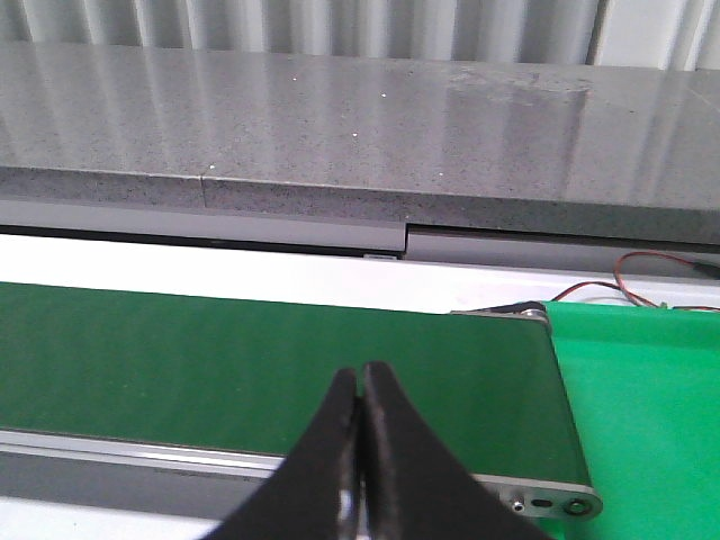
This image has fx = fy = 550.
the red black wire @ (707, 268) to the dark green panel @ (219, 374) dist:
535 mm.
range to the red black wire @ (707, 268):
613 mm.
